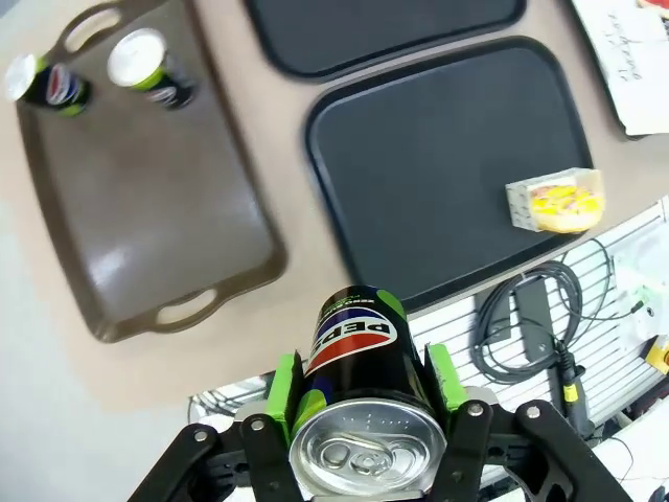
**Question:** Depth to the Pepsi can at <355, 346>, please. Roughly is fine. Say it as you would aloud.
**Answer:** one hundred thirty-six millimetres

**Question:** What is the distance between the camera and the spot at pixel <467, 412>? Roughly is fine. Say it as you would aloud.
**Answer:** ninety-seven millimetres

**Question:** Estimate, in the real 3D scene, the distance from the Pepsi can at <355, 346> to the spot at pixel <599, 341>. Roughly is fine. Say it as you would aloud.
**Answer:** seven hundred forty-one millimetres

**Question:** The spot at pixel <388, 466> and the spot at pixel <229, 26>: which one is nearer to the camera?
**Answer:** the spot at pixel <388, 466>

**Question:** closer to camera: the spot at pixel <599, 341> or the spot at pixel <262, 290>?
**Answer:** the spot at pixel <262, 290>

